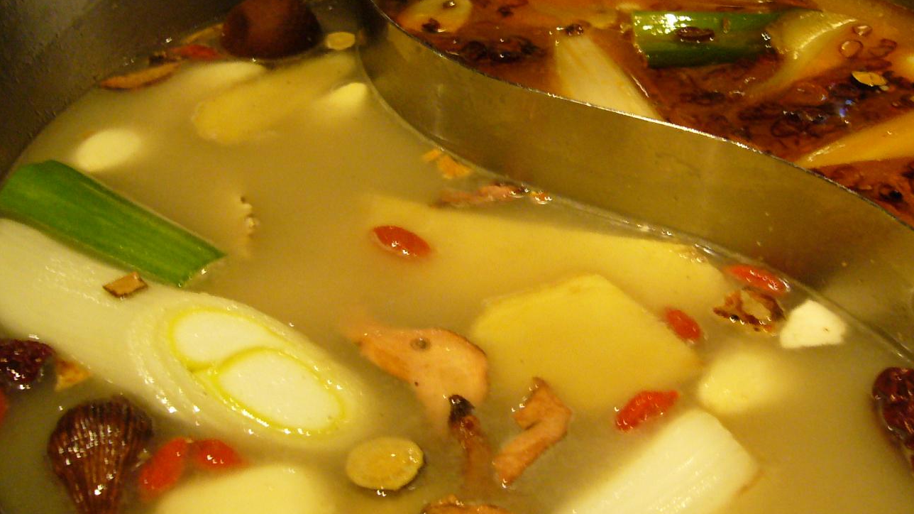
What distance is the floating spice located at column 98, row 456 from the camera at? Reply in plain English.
The distance from the camera to the floating spice located at column 98, row 456 comes out to 223 millimeters.
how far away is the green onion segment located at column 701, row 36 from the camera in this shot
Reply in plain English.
The estimated depth of the green onion segment located at column 701, row 36 from the camera is 337 millimeters.
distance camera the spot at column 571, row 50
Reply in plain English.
The camera depth at the spot at column 571, row 50 is 338 millimeters.
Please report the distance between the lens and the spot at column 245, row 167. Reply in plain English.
The spot at column 245, row 167 sits 302 millimeters from the camera.
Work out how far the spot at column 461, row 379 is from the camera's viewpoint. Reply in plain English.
The camera is separated from the spot at column 461, row 379 by 250 millimeters.
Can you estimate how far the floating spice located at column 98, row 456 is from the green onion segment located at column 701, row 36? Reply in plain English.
The distance separating the green onion segment located at column 701, row 36 and the floating spice located at column 98, row 456 is roughly 195 millimeters.
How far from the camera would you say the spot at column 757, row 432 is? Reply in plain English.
Judging by eye, the spot at column 757, row 432 is 248 millimeters from the camera.
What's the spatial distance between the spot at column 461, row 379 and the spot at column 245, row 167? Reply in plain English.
Measured in 3D, the distance from the spot at column 461, row 379 to the spot at column 245, row 167 is 92 millimeters.
